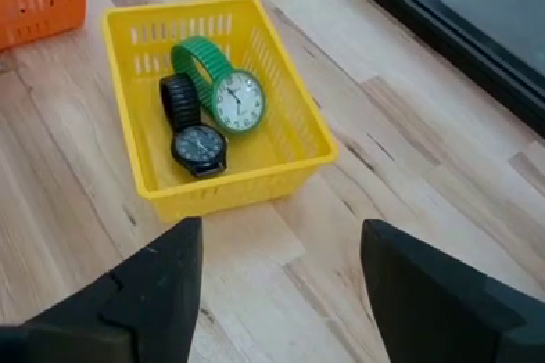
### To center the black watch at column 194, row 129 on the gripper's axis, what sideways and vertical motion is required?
left 4.2 cm, down 3.1 cm

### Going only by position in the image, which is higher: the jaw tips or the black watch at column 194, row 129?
the black watch at column 194, row 129

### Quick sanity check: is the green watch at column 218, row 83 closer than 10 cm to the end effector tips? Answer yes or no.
no

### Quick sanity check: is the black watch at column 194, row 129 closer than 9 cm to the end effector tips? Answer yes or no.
no

